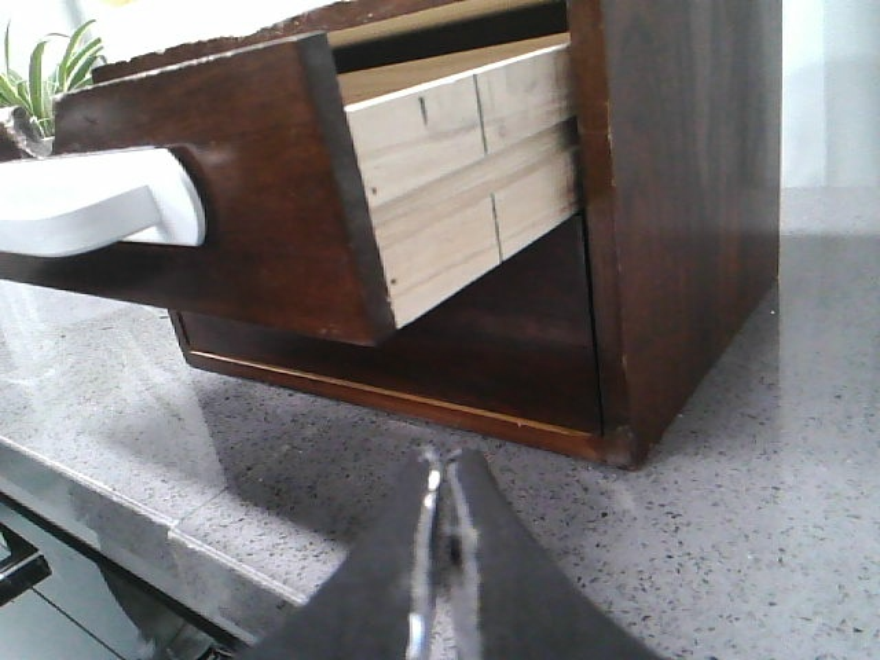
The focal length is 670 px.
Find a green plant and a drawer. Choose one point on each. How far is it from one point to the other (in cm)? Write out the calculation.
Green plant: at (32, 92), depth ≈ 100.7 cm
Drawer: at (362, 193), depth ≈ 17.1 cm
Offset across the image ≈ 66.3 cm
Depth offset = 100.7 − 17.1 = 83.6 cm
Total distance = √(offset across the image² + depth offset²) = √(66.3² + 83.6²) = 106.7 cm
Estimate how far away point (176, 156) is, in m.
0.200
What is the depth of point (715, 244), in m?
0.349
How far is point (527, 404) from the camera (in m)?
0.316
